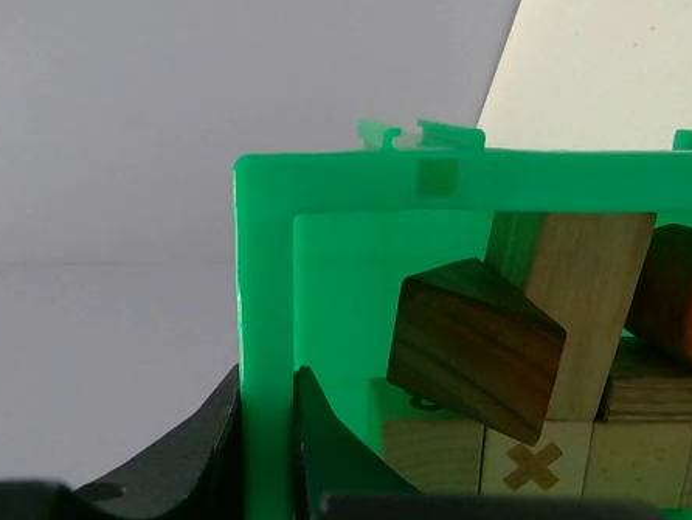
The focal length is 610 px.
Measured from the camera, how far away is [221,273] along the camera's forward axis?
2.482 ft

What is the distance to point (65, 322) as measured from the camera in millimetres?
692

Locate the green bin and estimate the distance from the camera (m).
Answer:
(266,281), 0.111 m

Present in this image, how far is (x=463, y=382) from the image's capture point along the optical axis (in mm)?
162

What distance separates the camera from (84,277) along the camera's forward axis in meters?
0.73

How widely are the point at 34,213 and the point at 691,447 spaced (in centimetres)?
69.6

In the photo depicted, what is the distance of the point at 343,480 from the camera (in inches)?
3.07

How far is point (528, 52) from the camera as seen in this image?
505 mm

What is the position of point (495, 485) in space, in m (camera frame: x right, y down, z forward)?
(0.042, 0.064, 0.171)

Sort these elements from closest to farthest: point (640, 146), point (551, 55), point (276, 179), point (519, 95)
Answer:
point (276, 179) → point (640, 146) → point (551, 55) → point (519, 95)

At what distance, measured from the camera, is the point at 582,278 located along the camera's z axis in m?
0.16

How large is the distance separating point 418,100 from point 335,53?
0.09m

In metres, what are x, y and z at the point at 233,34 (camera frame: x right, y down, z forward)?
(-0.097, -0.191, 0.523)

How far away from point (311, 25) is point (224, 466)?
19.42 inches

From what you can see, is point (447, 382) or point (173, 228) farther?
point (173, 228)

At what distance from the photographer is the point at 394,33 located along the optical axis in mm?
531

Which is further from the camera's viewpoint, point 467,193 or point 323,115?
point 323,115

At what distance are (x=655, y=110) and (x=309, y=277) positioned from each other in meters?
0.23
